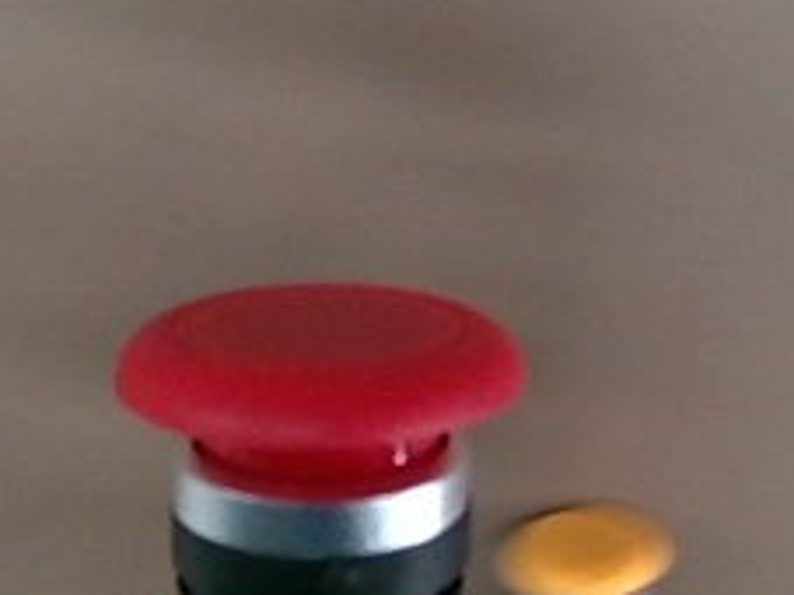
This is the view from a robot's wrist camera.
Input: Quick check: the red-capped button at (316, 393) wider than 3 centimetres?
Output: Yes
Input: Which is at a greater distance from the camera, the red-capped button at (316, 393) or the yellow-capped button at (578, 554)? Use a full sentence.
Output: Comparing how far the red-capped button at (316, 393) and the yellow-capped button at (578, 554) are from the camera, the farther is the yellow-capped button.
